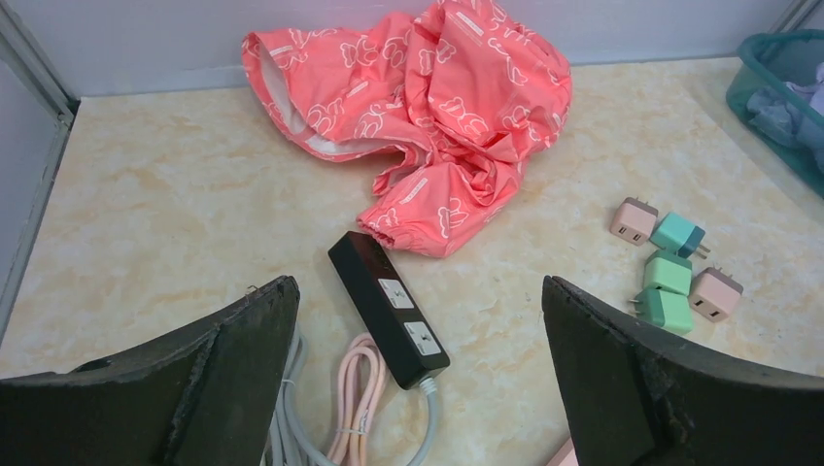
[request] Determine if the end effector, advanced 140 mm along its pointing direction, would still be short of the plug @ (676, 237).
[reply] Yes.
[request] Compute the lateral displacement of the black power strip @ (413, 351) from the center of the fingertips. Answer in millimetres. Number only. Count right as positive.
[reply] -5
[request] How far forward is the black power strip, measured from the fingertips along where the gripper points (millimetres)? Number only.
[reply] 69
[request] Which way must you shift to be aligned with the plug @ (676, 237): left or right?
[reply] right
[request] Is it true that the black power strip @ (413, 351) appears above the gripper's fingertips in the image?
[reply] No.
